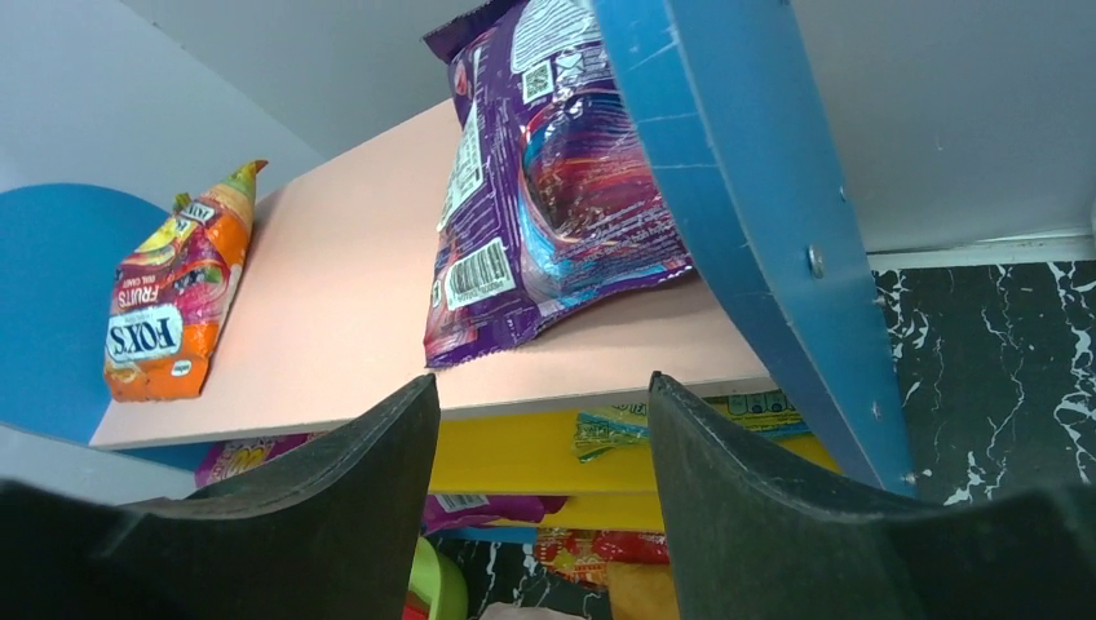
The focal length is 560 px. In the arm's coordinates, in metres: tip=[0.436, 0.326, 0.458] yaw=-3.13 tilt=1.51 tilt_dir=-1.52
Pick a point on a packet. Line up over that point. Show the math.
Packet: at (176, 278)
Going straight down, the gripper lands at: (604, 430)
Gap right in the image ≈ -0.284 m
Gap up in the image ≈ 0.165 m
Image right, in the arm's axes = (cos(yaw), sin(yaw)) = (cos(-3.13), sin(-3.13)) = (-1.000, -0.012)
Image up, in the arm's axes = (-sin(yaw), cos(yaw)) = (0.012, -1.000)
Move = gap right × image right + gap up × image up = -0.284 × (-1.000, -0.012) + 0.165 × (0.012, -1.000) = (0.286, -0.162) m
Goal = tip + move = (0.436, 0.326) + (0.286, -0.162) = (0.722, 0.164) m
Length of the move = √(0.286² + (-0.162)²) = 0.329 m
Lined up before the move (within 0.02 m)? 0.329 ≥ 0.02, so no
